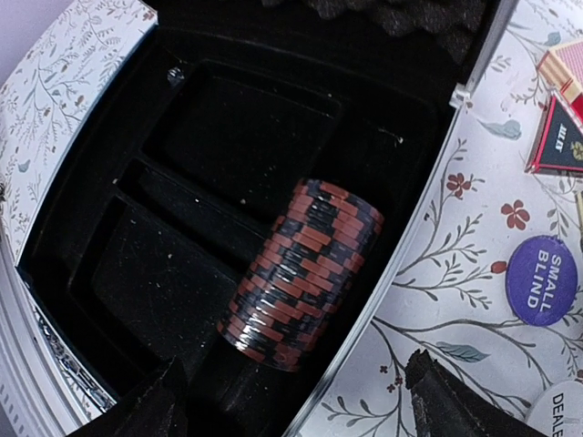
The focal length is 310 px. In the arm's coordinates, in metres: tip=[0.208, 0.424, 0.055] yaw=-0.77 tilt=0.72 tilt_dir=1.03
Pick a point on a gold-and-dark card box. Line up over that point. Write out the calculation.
Gold-and-dark card box: at (557, 138)
Spot straight below the gripper: (304, 367)
Gap right in the picture ≈ 0.146 m
Gap up in the picture ≈ 0.099 m
Picture right, in the arm's axes = (cos(yaw), sin(yaw)) = (cos(-0.77), sin(-0.77)) = (0.718, -0.696)
Picture up, in the arm's axes = (-sin(yaw), cos(yaw)) = (0.696, 0.718)
Move = gap right * picture right + gap up * picture up = 0.146 * (0.718, -0.696) + 0.099 * (0.696, 0.718) = (0.174, -0.031) m
Target = tip + move = (0.208, 0.424) + (0.174, -0.031) = (0.382, 0.393) m
Length of the move = sqrt(0.174^2 + (-0.031)^2) = 0.177 m
Already lined up (within 0.02 m)? 0.177 >= 0.02, so no
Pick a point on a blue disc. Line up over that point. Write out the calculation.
Blue disc: at (542, 279)
Spot straight below the gripper: (304, 367)
Gap right in the picture ≈ 0.116 m
Gap up in the picture ≈ 0.024 m
Picture right, in the arm's axes = (cos(yaw), sin(yaw)) = (cos(-0.77), sin(-0.77)) = (0.718, -0.696)
Picture up, in the arm's axes = (-sin(yaw), cos(yaw)) = (0.696, 0.718)
Move = gap right * picture right + gap up * picture up = 0.116 * (0.718, -0.696) + 0.024 * (0.696, 0.718) = (0.100, -0.064) m
Target = tip + move = (0.208, 0.424) + (0.100, -0.064) = (0.308, 0.360) m
Length of the move = sqrt(0.100^2 + (-0.064)^2) = 0.119 m
Already lined up (within 0.02 m)? 0.119 >= 0.02, so no
